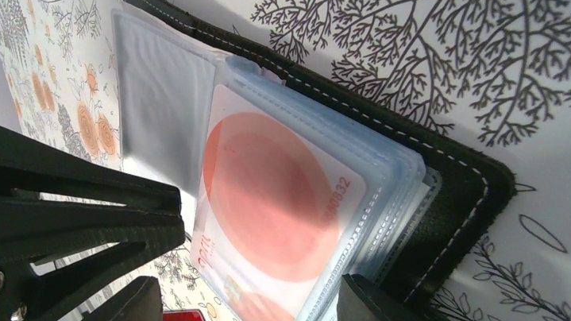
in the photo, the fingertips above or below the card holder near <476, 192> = below
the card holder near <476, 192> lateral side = right
